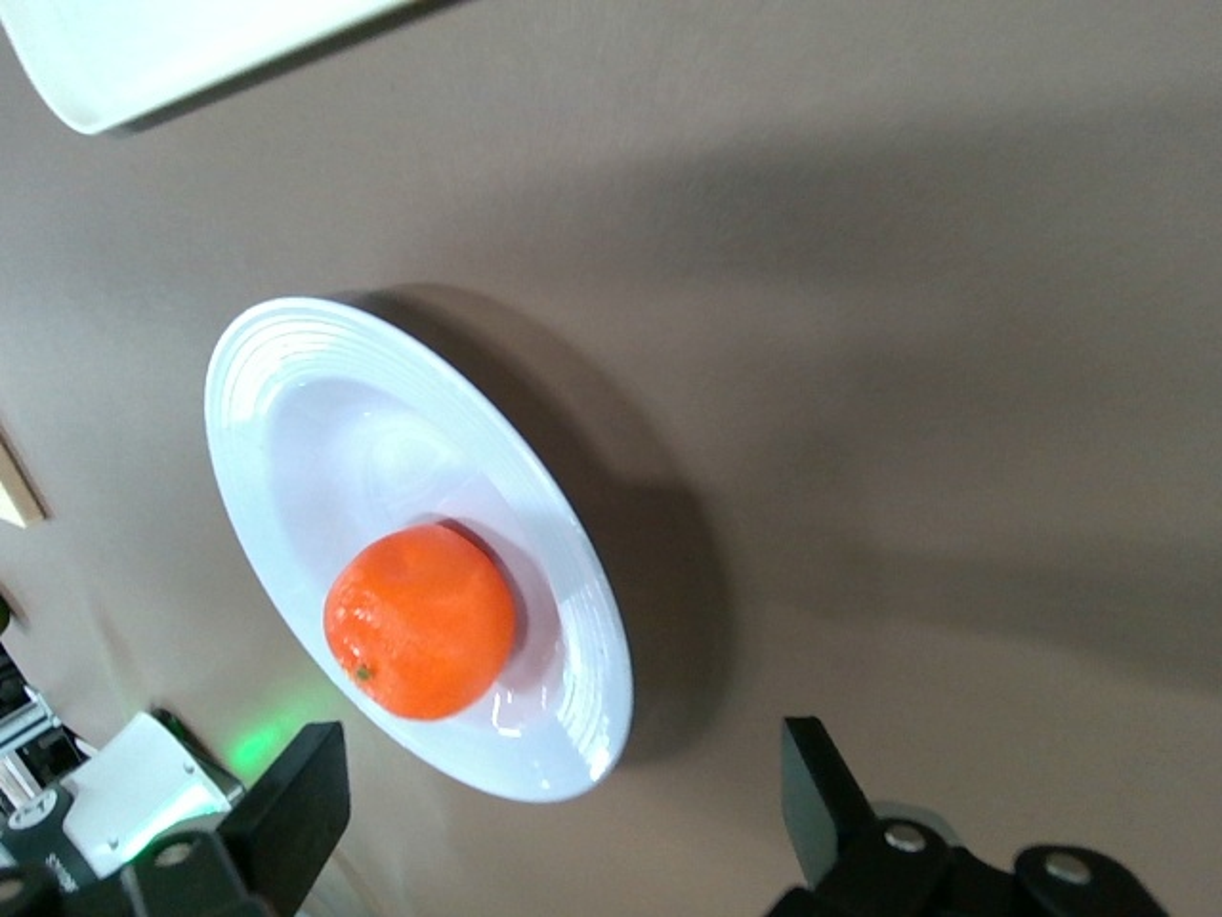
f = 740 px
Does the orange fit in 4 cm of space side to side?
Nope.
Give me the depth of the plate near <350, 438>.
29.8 cm.
